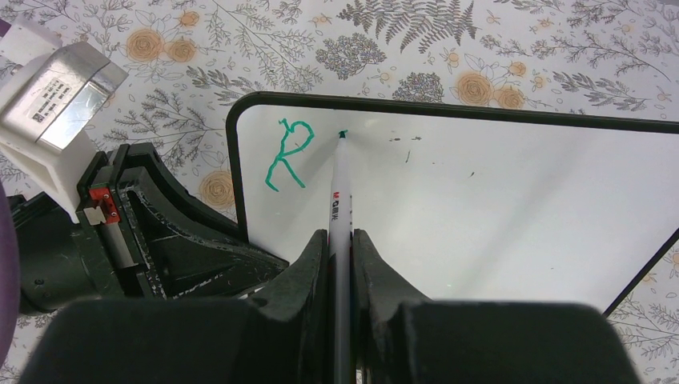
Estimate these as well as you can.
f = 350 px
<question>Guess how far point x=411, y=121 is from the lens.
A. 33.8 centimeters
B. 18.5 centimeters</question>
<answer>B</answer>
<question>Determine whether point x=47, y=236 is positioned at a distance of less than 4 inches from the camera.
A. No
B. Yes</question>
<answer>A</answer>
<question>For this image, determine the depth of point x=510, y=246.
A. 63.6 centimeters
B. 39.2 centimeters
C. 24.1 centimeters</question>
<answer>C</answer>
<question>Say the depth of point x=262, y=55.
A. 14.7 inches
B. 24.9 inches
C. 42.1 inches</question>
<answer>A</answer>
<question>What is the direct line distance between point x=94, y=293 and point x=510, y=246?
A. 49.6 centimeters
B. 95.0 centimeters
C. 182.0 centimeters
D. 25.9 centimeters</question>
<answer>D</answer>
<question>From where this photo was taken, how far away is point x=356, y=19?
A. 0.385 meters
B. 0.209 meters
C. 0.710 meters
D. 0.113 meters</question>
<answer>A</answer>
